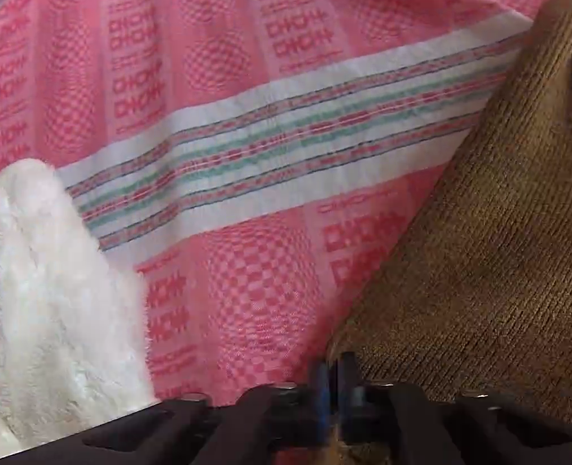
Input: how far past the white fleece at column 25, row 289 is the spot at pixel column 426, row 77, depth-wise
Output: 0.063 meters.
Input: in the picture how much farther away the pink blanket at column 217, row 69 is than the spot at pixel column 106, row 381
Output: 0.098 meters.
Input: How far off is the spot at pixel column 225, row 167 from whoever took this picture?
Output: 0.224 meters.
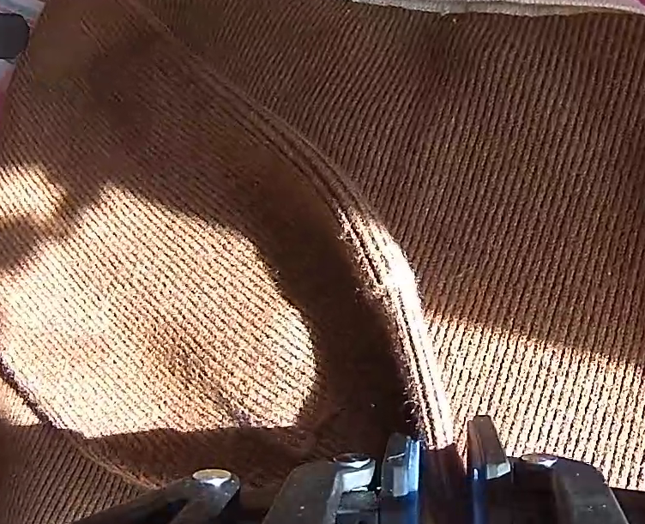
Input: in the picture how much farther away the spot at pixel column 99, row 320 is than the spot at pixel column 549, row 262
Output: 0.042 meters.
Input: How far off is the brown ribbed knit sweater at column 514, row 201 from whoever took this picture?
Output: 0.182 meters.
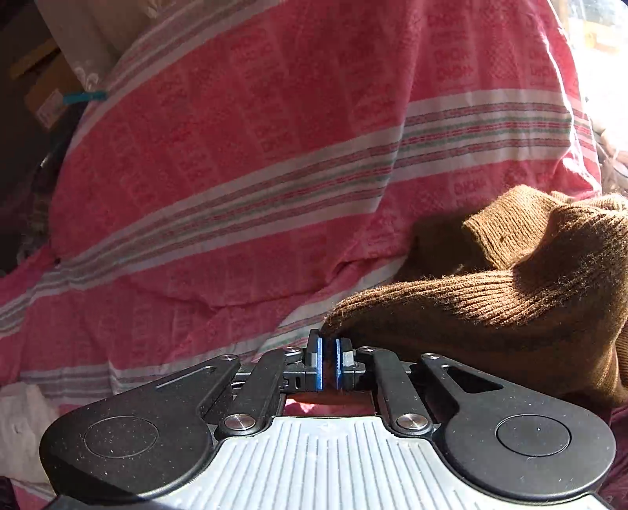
Input: How far off is the spot at pixel column 479, row 389 from whoever took this picture?
Output: 0.076 meters.
